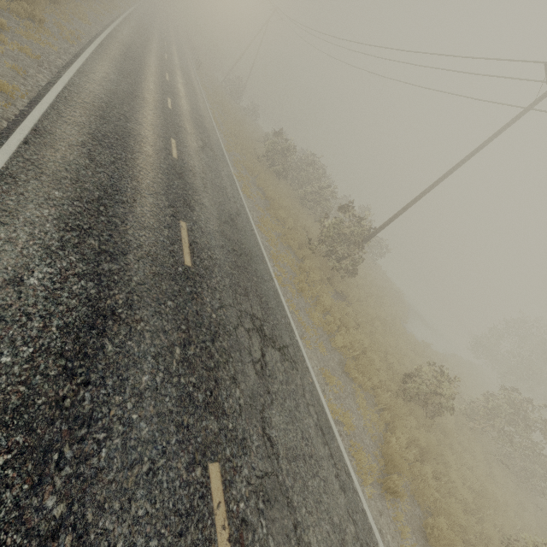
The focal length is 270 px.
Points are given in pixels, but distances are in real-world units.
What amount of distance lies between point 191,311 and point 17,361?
9.06 feet

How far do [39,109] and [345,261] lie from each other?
12872 millimetres

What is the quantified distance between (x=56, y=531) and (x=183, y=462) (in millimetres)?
1379

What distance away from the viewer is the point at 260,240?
11133 millimetres

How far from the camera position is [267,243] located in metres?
12.0

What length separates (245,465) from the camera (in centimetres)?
425

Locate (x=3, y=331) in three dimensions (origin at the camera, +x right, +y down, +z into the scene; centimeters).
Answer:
(-326, 70, 331)

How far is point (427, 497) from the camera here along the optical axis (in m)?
7.03

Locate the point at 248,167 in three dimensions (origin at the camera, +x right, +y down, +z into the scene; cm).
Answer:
(-168, -708, 1819)

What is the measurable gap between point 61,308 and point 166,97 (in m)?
15.1

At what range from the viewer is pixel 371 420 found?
26.8 ft

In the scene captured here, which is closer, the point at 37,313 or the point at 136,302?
the point at 37,313

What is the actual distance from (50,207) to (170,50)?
31158mm

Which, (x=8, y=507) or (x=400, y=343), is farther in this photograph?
(x=400, y=343)

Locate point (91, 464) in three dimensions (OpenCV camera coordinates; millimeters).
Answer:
(-2014, 2119, 3033)

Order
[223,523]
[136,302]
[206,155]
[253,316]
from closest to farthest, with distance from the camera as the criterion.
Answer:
1. [223,523]
2. [136,302]
3. [253,316]
4. [206,155]

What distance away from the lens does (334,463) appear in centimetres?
573

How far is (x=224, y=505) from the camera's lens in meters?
3.66

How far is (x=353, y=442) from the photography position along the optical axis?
678cm

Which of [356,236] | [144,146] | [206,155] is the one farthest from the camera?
[356,236]

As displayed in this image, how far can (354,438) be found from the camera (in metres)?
7.12

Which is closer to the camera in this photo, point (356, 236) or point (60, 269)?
point (60, 269)

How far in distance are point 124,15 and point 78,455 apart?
1285 inches
